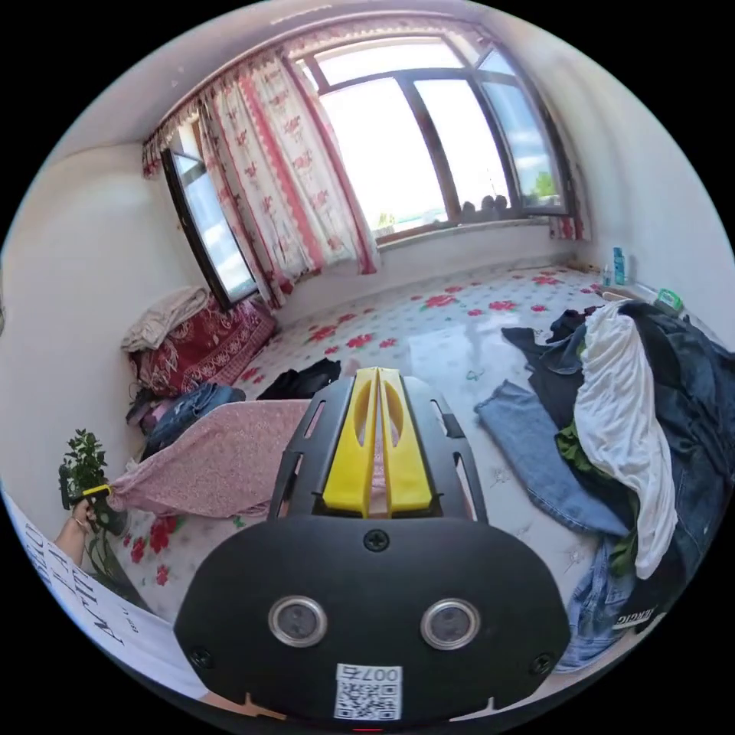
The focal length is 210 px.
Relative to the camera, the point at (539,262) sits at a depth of 1.47 m.
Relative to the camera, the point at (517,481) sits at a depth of 0.39 m.
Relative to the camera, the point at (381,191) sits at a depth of 1.48 m.
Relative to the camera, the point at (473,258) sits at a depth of 1.57 m.
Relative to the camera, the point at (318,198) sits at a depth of 1.31 m.
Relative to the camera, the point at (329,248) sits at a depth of 1.55 m.
